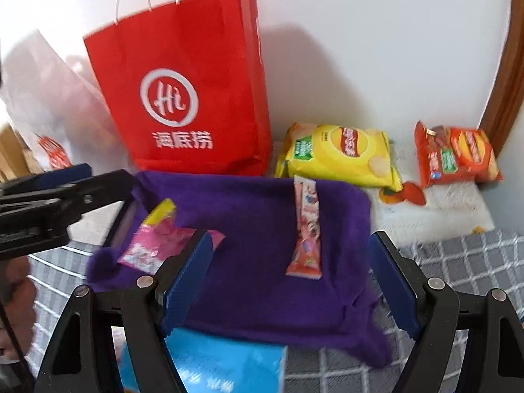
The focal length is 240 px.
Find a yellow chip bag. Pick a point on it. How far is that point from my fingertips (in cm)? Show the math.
Where the fingertips would meet: at (292, 236), depth: about 12.9 cm
Yellow chip bag: at (340, 154), depth: about 35.1 cm
Forward = object depth - fingertip depth = 35.1 - 12.9 = 22.2 cm
Right of the fingertips: about 7.3 cm
Down from the fingertips: about -6.0 cm
Straight-line distance = sqrt(forward^2 + right^2 + down^2) = sqrt(22.2^2 + 7.3^2 + (-6.0)^2) = 24.1 cm
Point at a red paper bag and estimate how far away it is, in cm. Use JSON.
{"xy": [183, 79], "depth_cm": 24.5}
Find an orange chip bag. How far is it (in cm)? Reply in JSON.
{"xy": [456, 154], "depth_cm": 34.8}
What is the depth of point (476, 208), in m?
0.318
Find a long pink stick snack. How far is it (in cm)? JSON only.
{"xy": [305, 228], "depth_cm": 27.4}
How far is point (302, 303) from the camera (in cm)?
23.4
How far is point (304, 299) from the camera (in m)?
0.237
